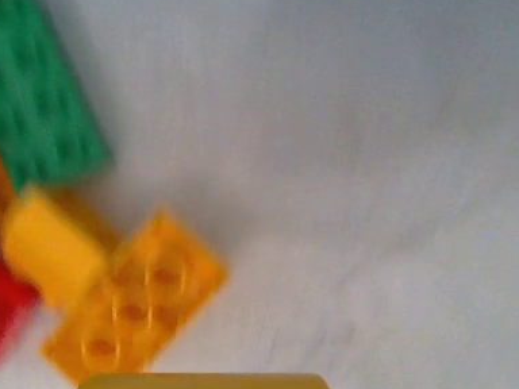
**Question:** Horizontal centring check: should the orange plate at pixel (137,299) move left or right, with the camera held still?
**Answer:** right

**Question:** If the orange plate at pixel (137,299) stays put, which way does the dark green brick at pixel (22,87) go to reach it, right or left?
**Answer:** right

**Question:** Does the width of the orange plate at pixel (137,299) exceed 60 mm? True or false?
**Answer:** false

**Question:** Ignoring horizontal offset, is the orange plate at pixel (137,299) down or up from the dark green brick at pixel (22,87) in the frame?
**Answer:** down

